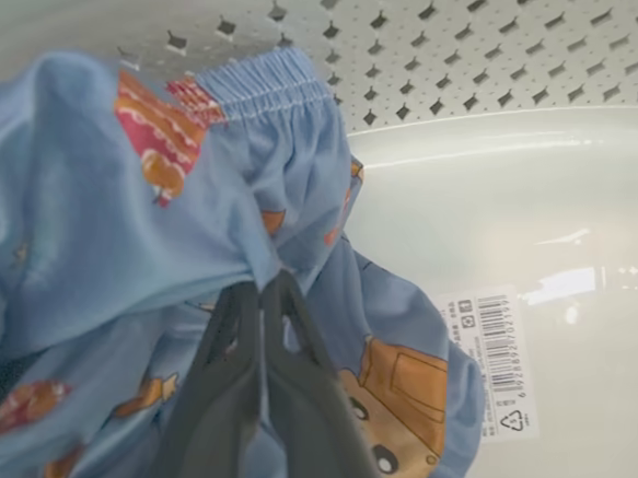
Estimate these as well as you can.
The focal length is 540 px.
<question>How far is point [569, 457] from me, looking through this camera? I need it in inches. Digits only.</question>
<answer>8.4</answer>
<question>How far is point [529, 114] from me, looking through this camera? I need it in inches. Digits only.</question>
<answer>7.8</answer>
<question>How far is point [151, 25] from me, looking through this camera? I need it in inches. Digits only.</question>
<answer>4.2</answer>
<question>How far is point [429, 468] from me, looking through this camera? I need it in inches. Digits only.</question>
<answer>6.4</answer>
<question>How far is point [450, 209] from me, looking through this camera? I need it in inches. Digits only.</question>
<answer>8.2</answer>
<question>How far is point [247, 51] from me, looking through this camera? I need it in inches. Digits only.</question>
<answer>4.9</answer>
